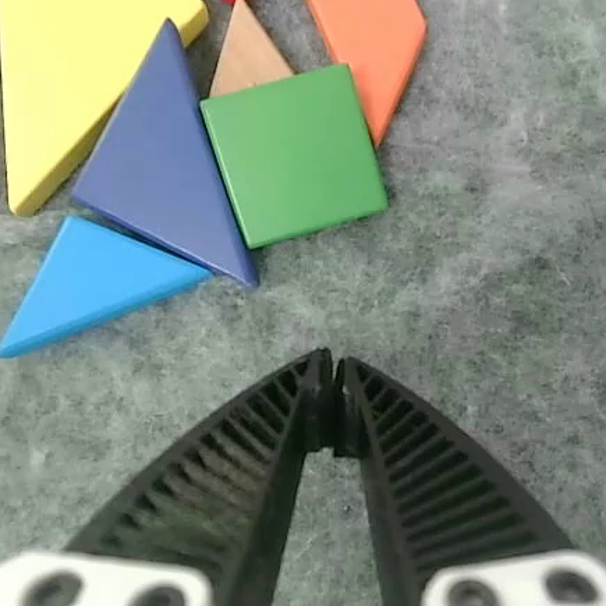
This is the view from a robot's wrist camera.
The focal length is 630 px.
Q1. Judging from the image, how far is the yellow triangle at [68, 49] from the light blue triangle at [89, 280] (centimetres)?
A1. 5.8 centimetres

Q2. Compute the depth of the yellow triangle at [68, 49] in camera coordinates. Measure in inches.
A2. 6.0 inches

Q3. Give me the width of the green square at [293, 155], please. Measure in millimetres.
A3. 35 millimetres

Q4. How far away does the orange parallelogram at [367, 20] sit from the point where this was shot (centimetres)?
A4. 15.8 centimetres

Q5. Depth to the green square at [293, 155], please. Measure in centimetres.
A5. 14.7 centimetres

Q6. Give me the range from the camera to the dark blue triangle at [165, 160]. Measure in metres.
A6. 0.146 metres

